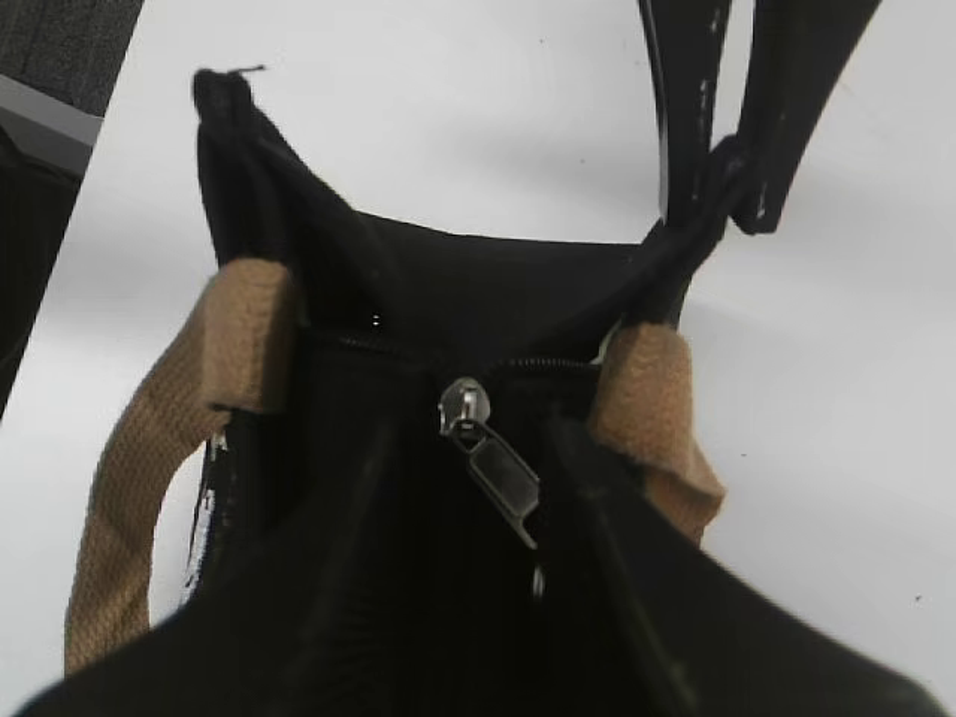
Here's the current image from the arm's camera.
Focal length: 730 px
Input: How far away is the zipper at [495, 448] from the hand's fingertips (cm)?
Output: 0.7 cm
